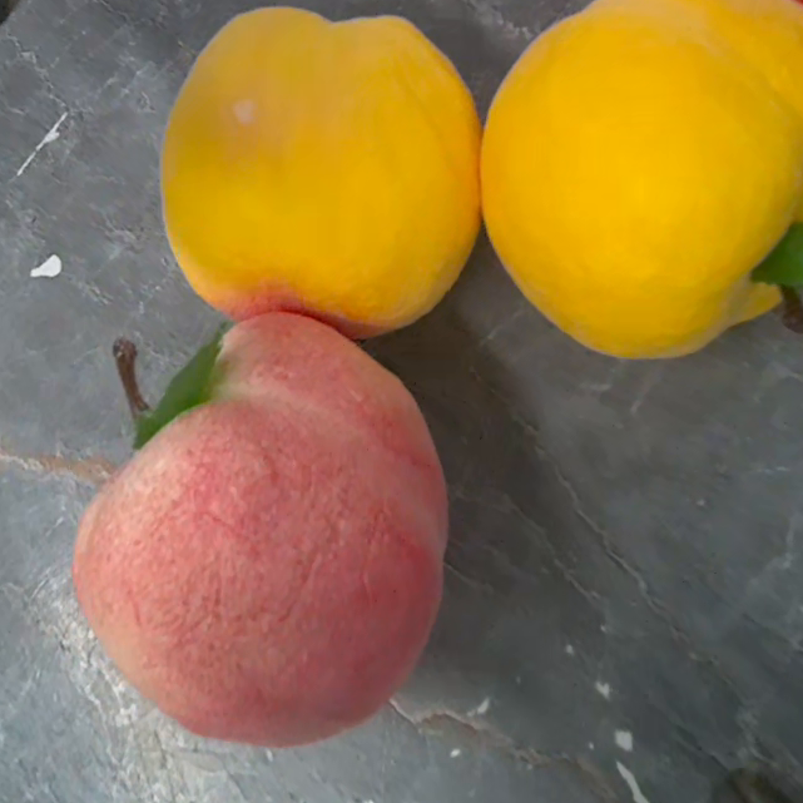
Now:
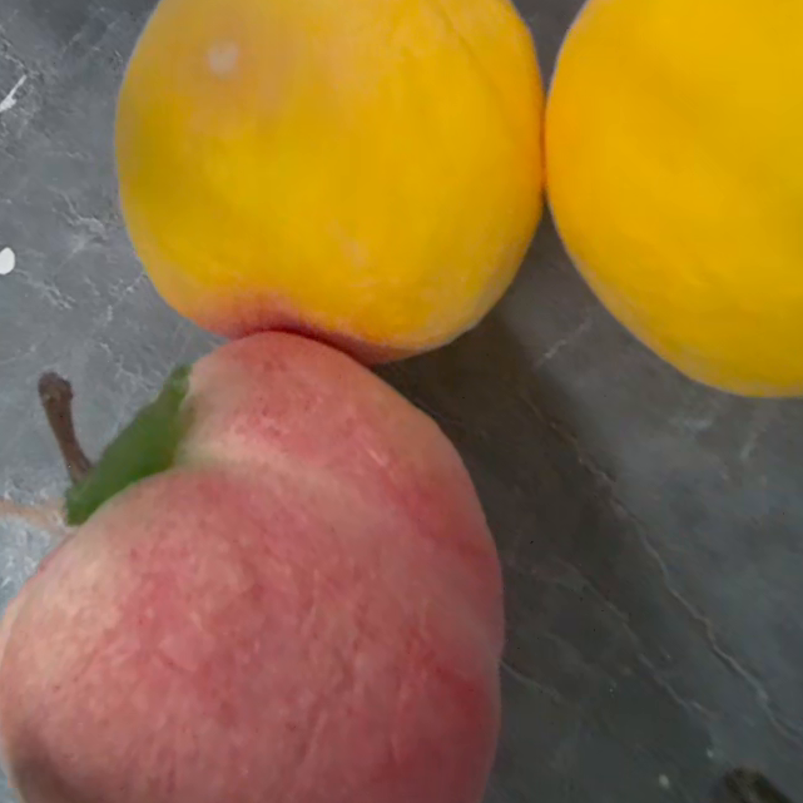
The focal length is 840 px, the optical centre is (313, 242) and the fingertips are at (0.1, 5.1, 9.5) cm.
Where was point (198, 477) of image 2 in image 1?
[231, 404]
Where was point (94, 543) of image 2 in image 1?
[161, 448]
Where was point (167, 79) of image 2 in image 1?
[200, 124]
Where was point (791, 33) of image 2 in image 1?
[635, 101]
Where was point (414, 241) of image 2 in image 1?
[383, 244]
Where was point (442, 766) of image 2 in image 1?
[398, 600]
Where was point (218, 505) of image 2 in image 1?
[246, 421]
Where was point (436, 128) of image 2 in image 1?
[399, 164]
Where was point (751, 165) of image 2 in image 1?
[608, 190]
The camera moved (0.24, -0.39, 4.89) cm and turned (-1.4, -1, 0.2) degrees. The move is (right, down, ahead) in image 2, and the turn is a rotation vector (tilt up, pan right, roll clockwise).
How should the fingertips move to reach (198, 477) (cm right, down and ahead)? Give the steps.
In image 1: (231, 404)
Lens distortion: small
Without the rotation = (231, 404) rotated by (1.4, 1, -0.2) degrees = (247, 383)
Parallax in y = 383 − 477 = -94 px
Pixels from centre = 383 − 242 = 141 px
Depth = (focal length × move down − pixels from centre × move ahead) / parallax = (840 × (-0.39) − 141 × 4.89) / (-94) = (-327.6 − 689.49) / (-94) = -1017.09 / (-94) = 10.8 cm
Right of the camera ≈ -1.5 cm
Down from the camera ≈ 2.8 cm
From the fingertips = (right, down, depth) − fingertips = (-1.5, 2.8, 10.8) − (0.1, 5.1, 9.5) = (-1.6, -2.3, 1.3) cm
Between the fingers? no
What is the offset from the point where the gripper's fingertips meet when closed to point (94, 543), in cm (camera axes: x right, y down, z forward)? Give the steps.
In image 1: (161, 448)
Lens distortion: small
Without the rotation = (161, 448) rotated by (1.4, 1, -0.2) degrees = (178, 426)
Parallax in y = 426 − 543 = -117 px
Pixels from centre = 426 − 242 = 184 px
Depth = (focal length × move down − pixels from centre × move ahead) / parallax = (840 × (-0.39) − 184 × 4.89) / (-117) = (-327.6 − 899.76) / (-117) = -1227.36 / (-117) = 10.5 cm
Right of the camera ≈ -2.7 cm
Down from the camera ≈ 3.5 cm
From the fingertips = (right, down, depth) − fingertips = (-2.7, 3.5, 10.5) − (0.1, 5.1, 9.5) = (-2.8, -1.6, 1.0) cm
Between the fingers? no
